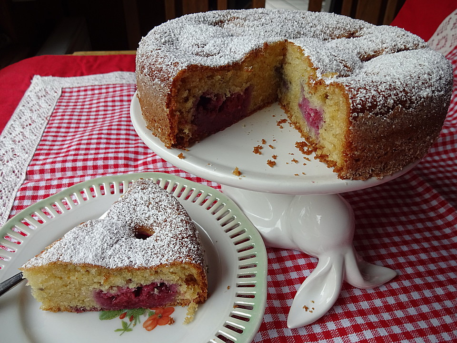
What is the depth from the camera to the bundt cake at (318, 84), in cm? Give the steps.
Opposite edges: (135, 60), (446, 116)
True size parallel to the image plane ≈ 30.1 cm
Size in the image = sqrt((446 - 135)^2 + (116 - 60)^2) = 316 px
Focal length ≈ 360 px
Depth = focal length * true size / size in the image = 360 * 30.1 / 316 = 34.3 cm
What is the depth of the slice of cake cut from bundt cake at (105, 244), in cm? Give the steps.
Opposite edges: (21, 268), (206, 270)
True size parallel to the image plane ≈ 15.1 cm
Size in the image = sqrt((206 - 21)^2 + (270 - 268)^2) = 185 px
Depth = focal length * true size / size in the image = 360 * 15.1 / 185 = 29.4 cm
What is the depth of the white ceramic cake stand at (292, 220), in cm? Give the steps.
Opposite edges: (165, 160), (418, 162)
True size parallel to the image plane ≈ 23.5 cm
Size in the image = sqrt((418 - 165)^2 + (162 - 160)^2) = 253 px
Depth = focal length * true size / size in the image = 360 * 23.5 / 253 = 33.4 cm
